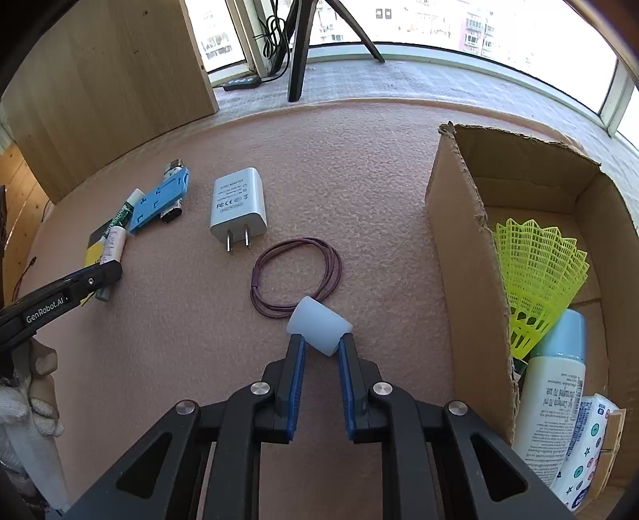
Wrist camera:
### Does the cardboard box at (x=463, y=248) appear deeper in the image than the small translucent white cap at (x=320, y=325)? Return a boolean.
False

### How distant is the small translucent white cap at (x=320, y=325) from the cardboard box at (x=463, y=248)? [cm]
Roughly 7.8 cm.

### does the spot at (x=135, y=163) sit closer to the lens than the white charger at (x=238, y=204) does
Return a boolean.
False

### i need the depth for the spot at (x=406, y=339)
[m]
Somewhere near 0.124 m.

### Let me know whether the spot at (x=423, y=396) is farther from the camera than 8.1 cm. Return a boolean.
True

